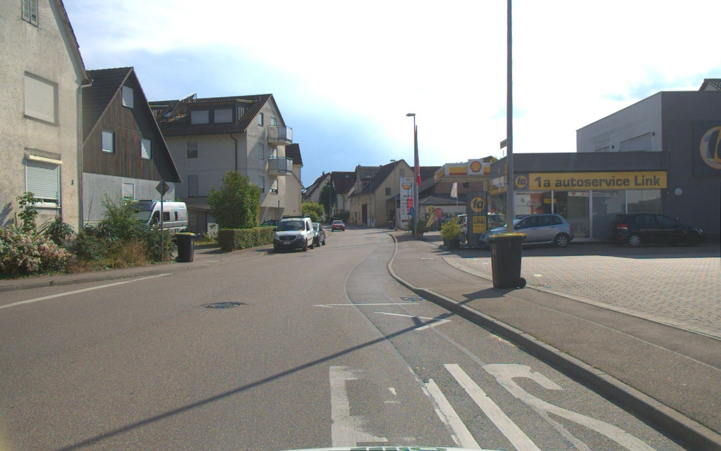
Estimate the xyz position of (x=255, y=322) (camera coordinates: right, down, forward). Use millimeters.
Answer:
(-1657, 1435, 9098)

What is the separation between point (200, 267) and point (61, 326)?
12.5 metres

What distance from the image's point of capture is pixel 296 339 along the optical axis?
7.87 metres

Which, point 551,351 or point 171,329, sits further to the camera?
point 171,329

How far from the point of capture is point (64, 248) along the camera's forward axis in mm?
17081

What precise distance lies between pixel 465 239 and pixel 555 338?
26.4 meters

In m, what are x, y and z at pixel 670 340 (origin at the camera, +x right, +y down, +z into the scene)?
(3.42, 1.28, 6.83)

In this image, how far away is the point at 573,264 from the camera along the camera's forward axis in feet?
55.9

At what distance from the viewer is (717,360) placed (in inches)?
232

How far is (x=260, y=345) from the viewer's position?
24.3 feet

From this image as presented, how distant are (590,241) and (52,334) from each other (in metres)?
25.8

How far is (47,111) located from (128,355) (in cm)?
1680

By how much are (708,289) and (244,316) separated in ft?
26.1

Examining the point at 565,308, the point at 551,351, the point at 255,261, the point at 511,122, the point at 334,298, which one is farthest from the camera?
the point at 255,261

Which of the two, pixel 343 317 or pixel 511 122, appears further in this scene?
pixel 511 122

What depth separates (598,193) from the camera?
2940 cm

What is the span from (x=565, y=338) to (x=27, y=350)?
641 centimetres

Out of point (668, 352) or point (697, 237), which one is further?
point (697, 237)

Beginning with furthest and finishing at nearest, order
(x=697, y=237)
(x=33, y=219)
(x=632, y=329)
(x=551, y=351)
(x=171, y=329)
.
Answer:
(x=697, y=237)
(x=33, y=219)
(x=171, y=329)
(x=632, y=329)
(x=551, y=351)

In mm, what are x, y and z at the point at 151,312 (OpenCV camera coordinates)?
(-3624, 1458, 10222)

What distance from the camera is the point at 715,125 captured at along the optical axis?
2906 cm

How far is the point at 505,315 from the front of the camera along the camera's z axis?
893cm

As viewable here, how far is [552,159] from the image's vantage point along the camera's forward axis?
96.5 feet
